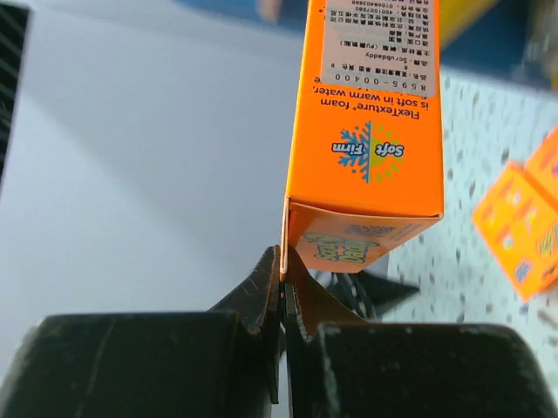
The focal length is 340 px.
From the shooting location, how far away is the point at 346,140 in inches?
4.12

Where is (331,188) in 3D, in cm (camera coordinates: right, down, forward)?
(1.3, -0.8, 10.1)

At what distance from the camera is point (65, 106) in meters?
0.768

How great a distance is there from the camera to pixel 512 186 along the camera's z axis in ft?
1.467

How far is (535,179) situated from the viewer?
1.371ft

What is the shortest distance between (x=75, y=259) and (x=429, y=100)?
848mm

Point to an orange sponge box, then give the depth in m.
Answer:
(366, 104), 0.108 m

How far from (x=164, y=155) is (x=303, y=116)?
0.764m

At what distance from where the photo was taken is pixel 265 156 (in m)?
0.852

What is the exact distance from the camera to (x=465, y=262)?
57.7 cm

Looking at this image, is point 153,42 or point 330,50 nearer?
point 330,50

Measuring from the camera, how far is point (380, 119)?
0.349 feet

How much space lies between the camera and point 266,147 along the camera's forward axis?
0.854 meters

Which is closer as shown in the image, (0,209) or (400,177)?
(400,177)

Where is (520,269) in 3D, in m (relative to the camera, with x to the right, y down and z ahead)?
(0.289, 0.068, 0.418)

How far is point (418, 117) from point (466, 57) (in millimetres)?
233

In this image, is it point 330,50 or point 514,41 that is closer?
point 330,50

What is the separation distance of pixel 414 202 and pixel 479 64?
25.8 cm
